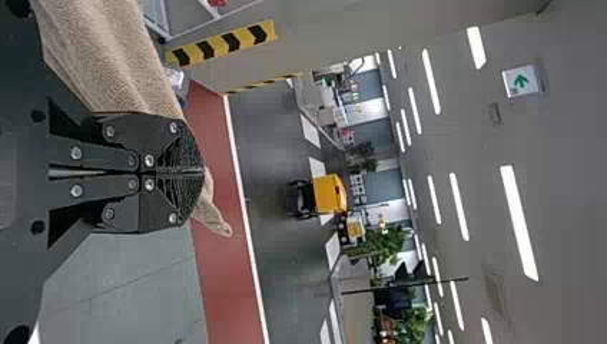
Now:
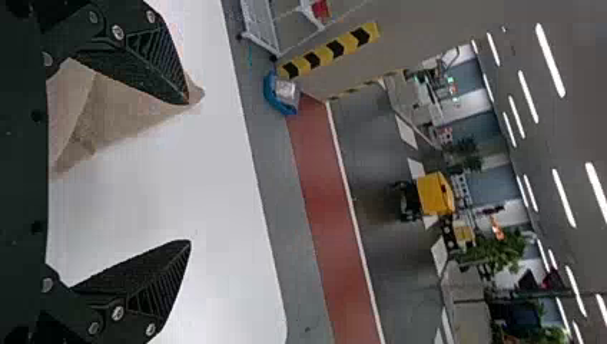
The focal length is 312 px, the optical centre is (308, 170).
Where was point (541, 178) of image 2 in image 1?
[420, 182]
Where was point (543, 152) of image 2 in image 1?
[423, 160]
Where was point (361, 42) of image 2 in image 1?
[258, 40]
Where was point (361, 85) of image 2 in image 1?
[261, 83]
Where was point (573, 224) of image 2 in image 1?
[439, 222]
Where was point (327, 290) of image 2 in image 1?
[206, 295]
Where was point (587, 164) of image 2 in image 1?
[451, 174]
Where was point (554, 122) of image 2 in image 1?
[433, 136]
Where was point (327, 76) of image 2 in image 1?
[222, 69]
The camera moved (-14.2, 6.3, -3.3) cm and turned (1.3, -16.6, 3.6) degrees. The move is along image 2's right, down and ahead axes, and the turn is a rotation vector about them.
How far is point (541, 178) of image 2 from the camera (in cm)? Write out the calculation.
Same point in image 1: (420, 182)
Lens distortion: small
Corrected for the turn = (420, 182) rotated by (-1.3, 16.6, -3.6) degrees = (539, 180)
Parallax in x = 539 - 541 = -2 px, too small to triangulate
Depth ~ 821.9 cm
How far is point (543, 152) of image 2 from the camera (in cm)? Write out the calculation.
Same point in image 1: (423, 160)
Lens distortion: small
Corrected for the turn = (423, 160) rotated by (-1.3, 16.6, -3.6) degrees = (541, 154)
Parallax in x = 541 - 543 = -2 px, too small to triangulate
Depth ~ 727.6 cm
